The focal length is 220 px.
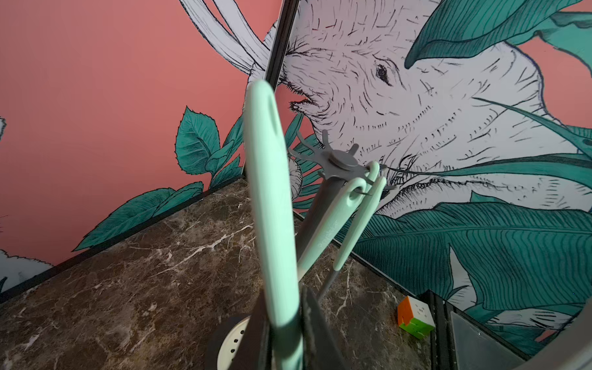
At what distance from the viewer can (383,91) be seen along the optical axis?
597 mm

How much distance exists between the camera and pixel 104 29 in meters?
0.322

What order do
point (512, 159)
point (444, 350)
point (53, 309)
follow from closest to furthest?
1. point (53, 309)
2. point (512, 159)
3. point (444, 350)

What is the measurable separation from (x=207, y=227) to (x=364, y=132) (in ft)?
1.703

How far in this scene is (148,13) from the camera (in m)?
0.362

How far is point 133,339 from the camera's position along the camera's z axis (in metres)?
0.373

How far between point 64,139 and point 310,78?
0.594 metres

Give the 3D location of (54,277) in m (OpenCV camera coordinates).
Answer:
(-0.448, 0.160, 0.393)

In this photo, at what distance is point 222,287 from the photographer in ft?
1.624

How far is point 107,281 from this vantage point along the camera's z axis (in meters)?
0.421

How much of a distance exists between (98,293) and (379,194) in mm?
520

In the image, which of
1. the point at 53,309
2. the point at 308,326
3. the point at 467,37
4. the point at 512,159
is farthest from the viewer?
the point at 512,159

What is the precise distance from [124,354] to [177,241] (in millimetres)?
223

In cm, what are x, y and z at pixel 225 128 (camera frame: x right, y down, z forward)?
(-22.3, -16.9, 67.7)

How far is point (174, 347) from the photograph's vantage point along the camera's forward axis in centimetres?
38.7

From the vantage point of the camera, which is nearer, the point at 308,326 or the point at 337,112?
the point at 308,326

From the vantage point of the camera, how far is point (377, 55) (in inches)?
22.59

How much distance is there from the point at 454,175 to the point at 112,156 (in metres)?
0.796

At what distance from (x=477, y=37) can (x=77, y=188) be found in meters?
0.863

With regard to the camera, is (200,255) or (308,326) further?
(200,255)

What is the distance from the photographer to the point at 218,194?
2.371 feet

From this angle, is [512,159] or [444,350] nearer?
[512,159]

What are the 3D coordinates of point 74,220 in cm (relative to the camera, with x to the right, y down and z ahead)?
(-44.1, 6.5, 42.0)
